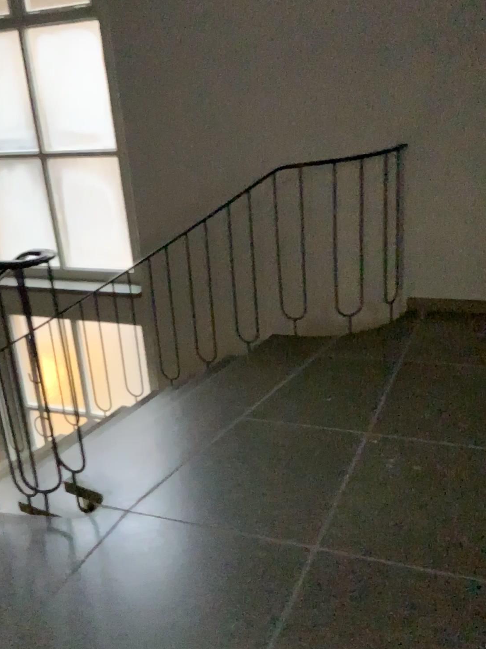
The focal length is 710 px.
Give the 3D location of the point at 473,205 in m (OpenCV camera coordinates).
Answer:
(1.20, -0.62, 3.72)

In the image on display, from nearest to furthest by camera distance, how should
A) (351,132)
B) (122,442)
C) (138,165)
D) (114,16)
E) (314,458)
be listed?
(314,458), (122,442), (351,132), (114,16), (138,165)

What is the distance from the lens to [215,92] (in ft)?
13.2

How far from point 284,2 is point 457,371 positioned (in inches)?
82.6

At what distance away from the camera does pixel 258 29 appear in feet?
12.5

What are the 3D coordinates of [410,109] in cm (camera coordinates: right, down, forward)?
(86, -111, 367)

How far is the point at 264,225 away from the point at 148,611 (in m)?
2.65

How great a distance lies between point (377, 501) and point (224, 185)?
94.2 inches

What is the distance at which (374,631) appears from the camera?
1.85 m

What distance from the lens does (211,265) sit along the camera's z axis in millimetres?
4409

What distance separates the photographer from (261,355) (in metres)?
3.70

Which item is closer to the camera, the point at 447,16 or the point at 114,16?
the point at 447,16

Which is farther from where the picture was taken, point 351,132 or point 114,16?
point 114,16

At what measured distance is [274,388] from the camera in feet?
10.7

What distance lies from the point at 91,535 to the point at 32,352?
124 cm

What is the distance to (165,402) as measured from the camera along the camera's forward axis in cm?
338

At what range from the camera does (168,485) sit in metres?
2.59

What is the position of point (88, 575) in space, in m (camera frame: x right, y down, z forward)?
(-0.47, 0.76, 2.14)

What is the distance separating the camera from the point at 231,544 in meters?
2.23

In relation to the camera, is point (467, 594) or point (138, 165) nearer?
point (467, 594)

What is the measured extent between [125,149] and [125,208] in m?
0.39

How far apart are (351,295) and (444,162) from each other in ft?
2.94

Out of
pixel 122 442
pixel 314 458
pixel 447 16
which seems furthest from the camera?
pixel 447 16
